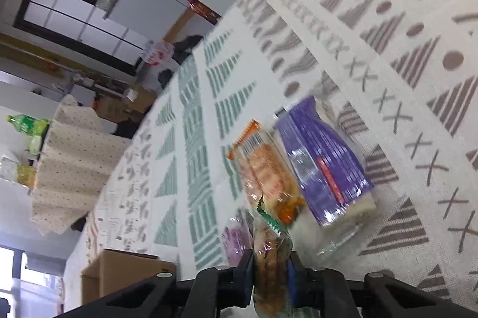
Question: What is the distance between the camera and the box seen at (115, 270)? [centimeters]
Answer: Approximately 24.4 centimeters.

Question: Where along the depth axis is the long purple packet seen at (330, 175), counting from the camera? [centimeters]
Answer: Depth: 16.3 centimeters.

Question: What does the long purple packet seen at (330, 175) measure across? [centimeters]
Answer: Looks like 3.9 centimeters.

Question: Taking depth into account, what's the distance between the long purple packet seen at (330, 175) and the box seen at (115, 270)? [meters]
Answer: My estimate is 0.239 meters.

